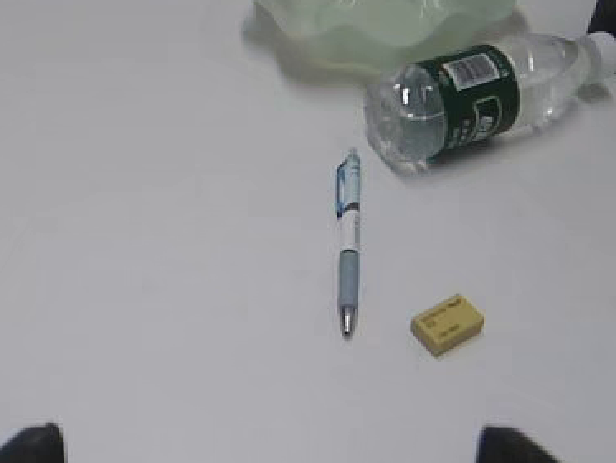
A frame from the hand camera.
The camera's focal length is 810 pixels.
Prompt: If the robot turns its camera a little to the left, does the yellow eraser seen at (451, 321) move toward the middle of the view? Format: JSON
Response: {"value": "no"}

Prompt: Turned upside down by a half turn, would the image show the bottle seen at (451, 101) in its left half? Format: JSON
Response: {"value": "yes"}

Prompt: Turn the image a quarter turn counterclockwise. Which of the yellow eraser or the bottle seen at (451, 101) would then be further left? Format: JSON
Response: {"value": "the bottle"}

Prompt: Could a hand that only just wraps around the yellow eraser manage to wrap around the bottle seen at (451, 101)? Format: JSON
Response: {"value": "no"}

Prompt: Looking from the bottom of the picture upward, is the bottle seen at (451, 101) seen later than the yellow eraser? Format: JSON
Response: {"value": "yes"}

